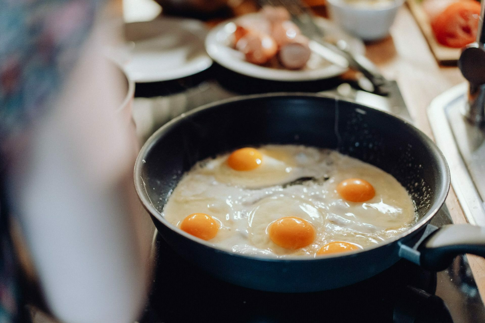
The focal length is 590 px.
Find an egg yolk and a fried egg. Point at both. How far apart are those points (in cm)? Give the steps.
Egg yolk: pixel (292, 232), depth ≈ 46.8 cm
Fried egg: pixel (290, 203), depth ≈ 51.4 cm
Gap across the image ≈ 2.0 cm
Depth gap = 51.4 - 46.8 = 4.6 cm
Distance = √(gap across the image² + depth gap²) = √(2.0² + 4.6²) = 5.0 cm
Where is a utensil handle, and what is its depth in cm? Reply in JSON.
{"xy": [368, 71], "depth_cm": 68.1}
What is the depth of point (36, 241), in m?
0.436
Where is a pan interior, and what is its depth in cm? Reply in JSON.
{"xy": [295, 129], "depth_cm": 57.9}
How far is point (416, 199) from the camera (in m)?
0.504
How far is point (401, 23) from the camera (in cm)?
88.2
